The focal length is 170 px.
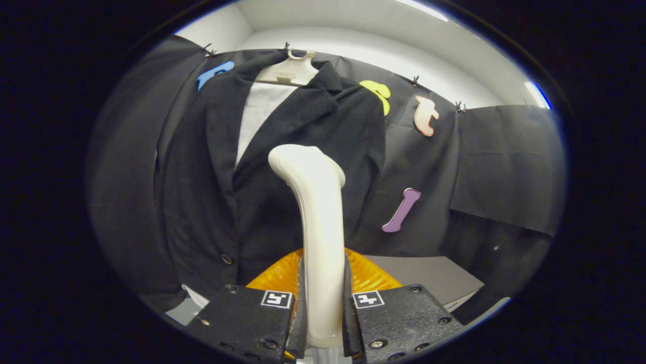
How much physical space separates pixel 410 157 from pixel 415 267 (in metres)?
0.567

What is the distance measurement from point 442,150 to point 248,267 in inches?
40.52

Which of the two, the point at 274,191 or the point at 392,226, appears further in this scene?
the point at 392,226

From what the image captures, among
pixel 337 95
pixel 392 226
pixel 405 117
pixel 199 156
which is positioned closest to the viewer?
pixel 199 156

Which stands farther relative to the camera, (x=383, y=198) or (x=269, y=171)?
(x=383, y=198)

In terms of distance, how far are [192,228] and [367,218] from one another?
0.705 metres

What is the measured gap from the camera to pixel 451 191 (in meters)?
0.758

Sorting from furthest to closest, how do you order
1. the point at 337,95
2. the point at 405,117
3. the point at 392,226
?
1. the point at 392,226
2. the point at 405,117
3. the point at 337,95

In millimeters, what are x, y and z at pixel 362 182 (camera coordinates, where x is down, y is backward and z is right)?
(-11, -251, 54)

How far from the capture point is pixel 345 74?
63.3 centimetres

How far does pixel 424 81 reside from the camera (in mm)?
673

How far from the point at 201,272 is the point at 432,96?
129.6 cm

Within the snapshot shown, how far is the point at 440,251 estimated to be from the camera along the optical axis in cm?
80.0

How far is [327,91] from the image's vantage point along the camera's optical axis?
23.2 centimetres

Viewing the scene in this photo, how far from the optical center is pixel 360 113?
0.828 feet

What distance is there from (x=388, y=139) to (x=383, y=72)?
0.479m

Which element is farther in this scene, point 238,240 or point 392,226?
point 392,226

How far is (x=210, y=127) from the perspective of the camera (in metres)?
0.189

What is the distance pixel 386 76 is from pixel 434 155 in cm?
57.1

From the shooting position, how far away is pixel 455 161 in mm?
742

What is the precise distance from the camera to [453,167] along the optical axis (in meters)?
0.752

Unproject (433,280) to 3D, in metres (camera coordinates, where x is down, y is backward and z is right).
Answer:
(0.325, -0.350, 0.329)

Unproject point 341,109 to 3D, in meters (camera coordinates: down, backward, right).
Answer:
(-0.148, -0.240, 0.024)
